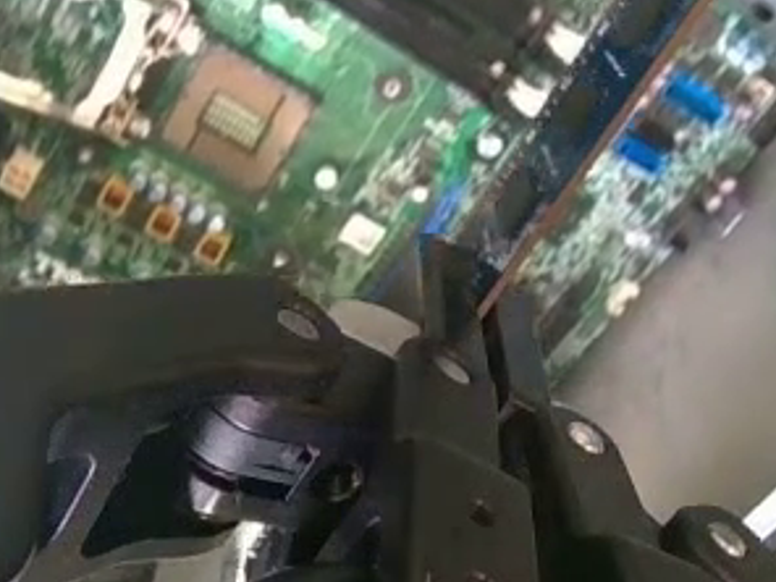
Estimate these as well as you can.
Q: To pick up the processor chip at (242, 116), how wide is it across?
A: 39mm
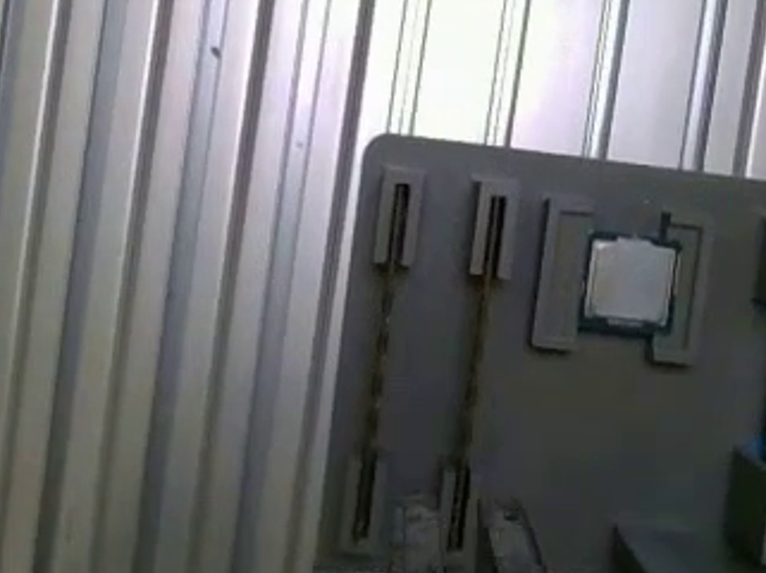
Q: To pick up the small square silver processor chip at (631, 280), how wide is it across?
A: 32mm
